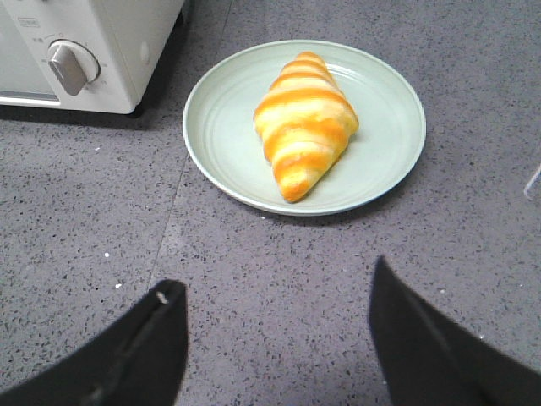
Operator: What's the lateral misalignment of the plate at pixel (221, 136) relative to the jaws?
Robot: Left: 4.5 centimeters
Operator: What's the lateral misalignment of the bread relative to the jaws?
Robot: Right: 2.2 centimeters
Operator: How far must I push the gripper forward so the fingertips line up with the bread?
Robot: 21.3 centimeters
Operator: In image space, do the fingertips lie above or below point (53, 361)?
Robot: Above
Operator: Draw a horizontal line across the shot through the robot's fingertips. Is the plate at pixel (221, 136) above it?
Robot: Yes
